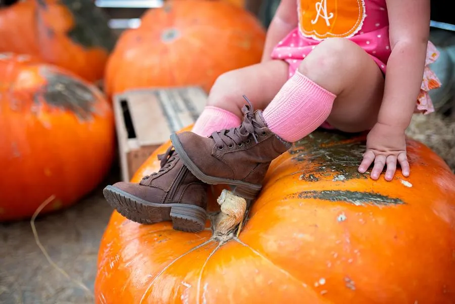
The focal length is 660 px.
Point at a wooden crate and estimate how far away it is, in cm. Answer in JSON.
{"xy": [152, 121], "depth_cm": 131.6}
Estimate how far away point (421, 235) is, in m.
0.766
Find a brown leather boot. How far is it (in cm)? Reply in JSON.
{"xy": [232, 154], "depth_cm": 86.3}
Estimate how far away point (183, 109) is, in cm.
137.1
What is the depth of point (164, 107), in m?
1.384
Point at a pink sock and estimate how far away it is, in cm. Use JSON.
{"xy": [298, 108], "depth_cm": 84.7}
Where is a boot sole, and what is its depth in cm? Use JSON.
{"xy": [156, 211], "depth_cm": 87.7}
